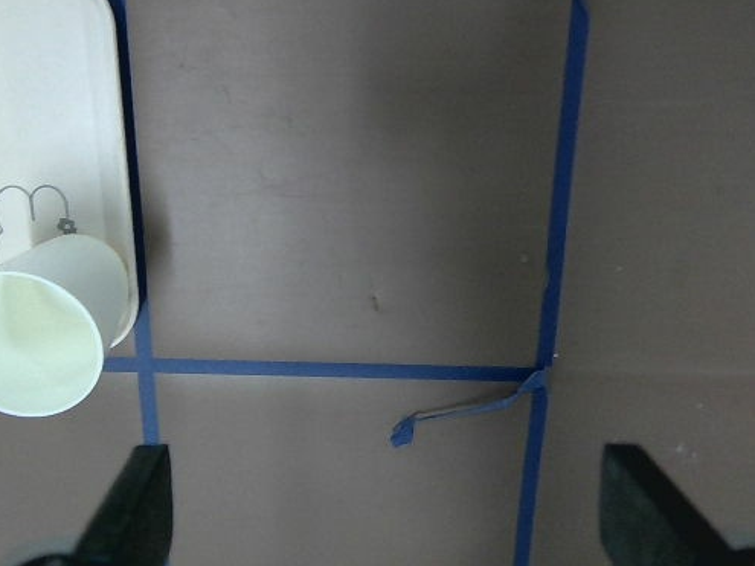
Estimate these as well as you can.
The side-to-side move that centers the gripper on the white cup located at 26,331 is 0.185 meters left.
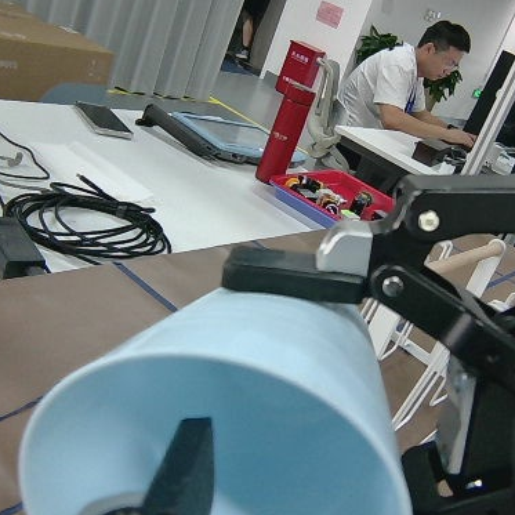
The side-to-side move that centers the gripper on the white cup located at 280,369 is 0.021 meters left.
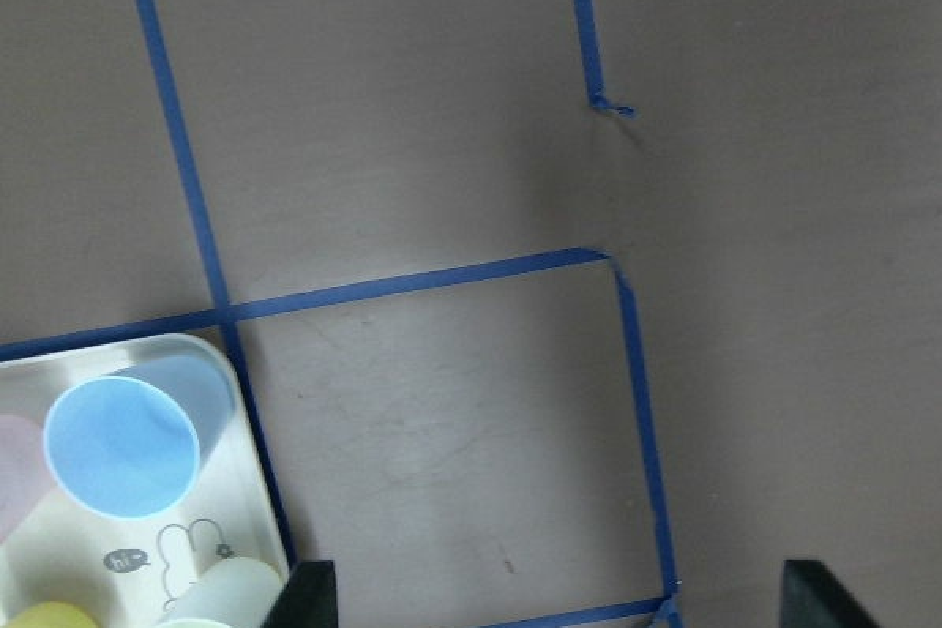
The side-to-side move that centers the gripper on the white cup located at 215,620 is 0.170 meters left.
